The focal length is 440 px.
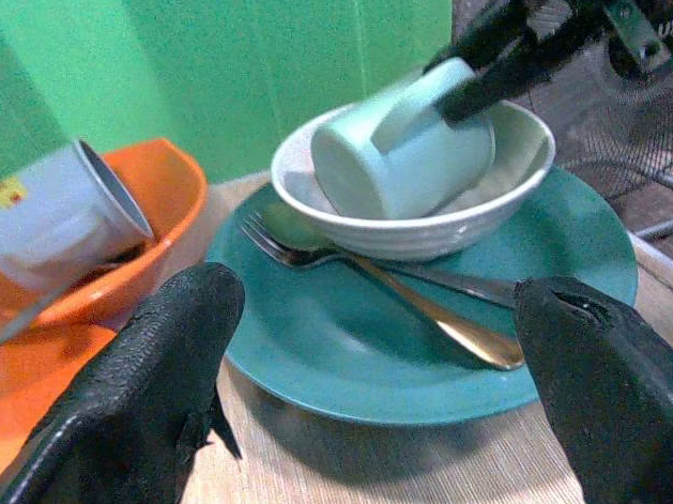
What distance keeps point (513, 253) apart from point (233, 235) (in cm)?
16.7

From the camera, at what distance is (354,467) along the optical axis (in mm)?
182

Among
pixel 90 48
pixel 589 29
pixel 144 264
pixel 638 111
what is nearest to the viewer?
pixel 589 29

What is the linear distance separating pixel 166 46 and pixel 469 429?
31.7 cm

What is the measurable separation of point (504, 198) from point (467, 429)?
10.2 cm

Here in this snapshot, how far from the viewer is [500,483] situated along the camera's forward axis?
0.168 m

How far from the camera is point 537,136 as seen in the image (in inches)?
9.06

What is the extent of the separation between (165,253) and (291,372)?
99 millimetres

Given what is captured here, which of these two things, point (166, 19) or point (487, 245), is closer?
point (487, 245)

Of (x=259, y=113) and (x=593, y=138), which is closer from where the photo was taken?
(x=259, y=113)

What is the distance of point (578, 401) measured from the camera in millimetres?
75

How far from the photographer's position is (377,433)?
7.52 inches

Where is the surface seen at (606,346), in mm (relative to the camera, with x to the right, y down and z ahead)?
(43, 15, 69)

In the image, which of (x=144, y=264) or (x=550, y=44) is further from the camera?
(x=144, y=264)

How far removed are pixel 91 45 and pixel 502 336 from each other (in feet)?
1.063

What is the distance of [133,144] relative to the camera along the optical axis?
34.4cm

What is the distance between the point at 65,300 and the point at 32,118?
0.182 metres

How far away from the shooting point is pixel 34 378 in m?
0.243

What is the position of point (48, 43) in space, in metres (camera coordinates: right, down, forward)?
(-0.196, -0.142, 0.294)

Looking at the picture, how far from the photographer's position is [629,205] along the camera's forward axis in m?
0.643

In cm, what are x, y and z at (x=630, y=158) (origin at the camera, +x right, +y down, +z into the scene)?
(43.5, -13.8, 63.6)

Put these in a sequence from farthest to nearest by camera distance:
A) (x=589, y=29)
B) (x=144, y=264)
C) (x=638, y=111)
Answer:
(x=638, y=111)
(x=144, y=264)
(x=589, y=29)

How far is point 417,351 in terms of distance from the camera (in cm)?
21.1
